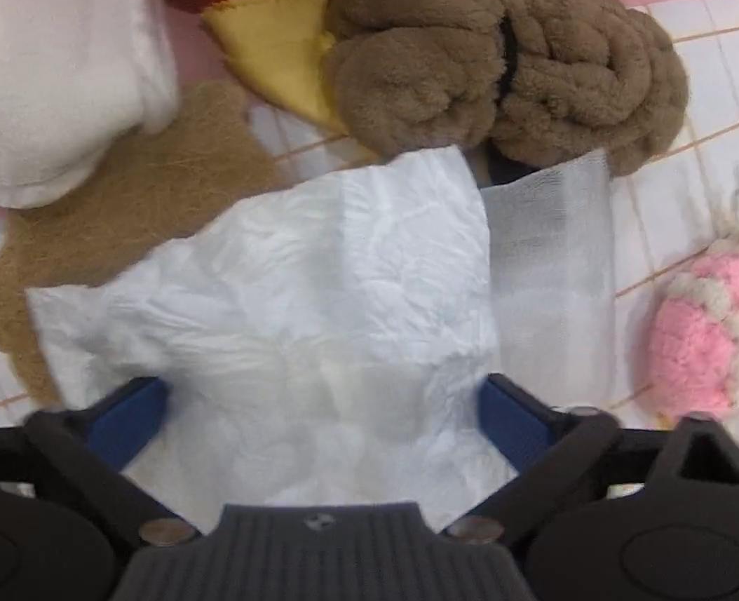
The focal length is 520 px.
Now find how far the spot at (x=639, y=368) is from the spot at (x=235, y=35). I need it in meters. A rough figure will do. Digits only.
0.24

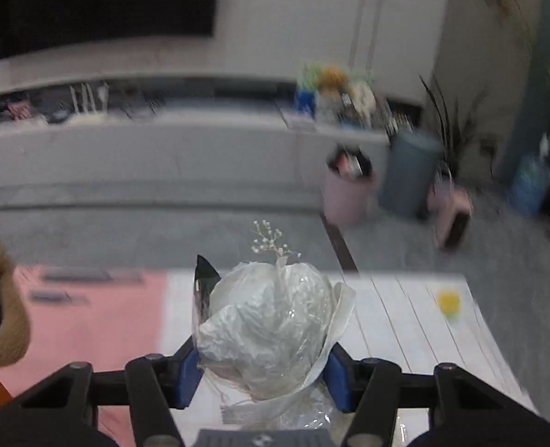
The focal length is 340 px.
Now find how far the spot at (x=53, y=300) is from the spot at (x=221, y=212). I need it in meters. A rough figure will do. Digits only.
1.02

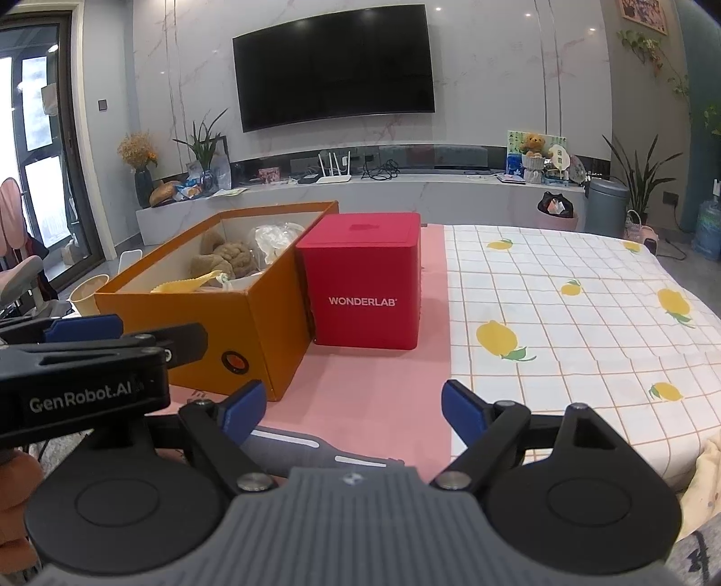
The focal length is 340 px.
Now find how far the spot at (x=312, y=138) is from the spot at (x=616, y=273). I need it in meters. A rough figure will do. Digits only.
1.86

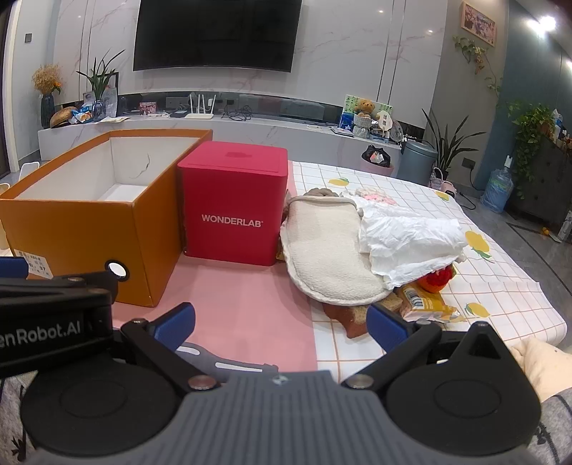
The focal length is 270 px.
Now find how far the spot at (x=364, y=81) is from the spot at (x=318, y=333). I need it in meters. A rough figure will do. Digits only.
1.96

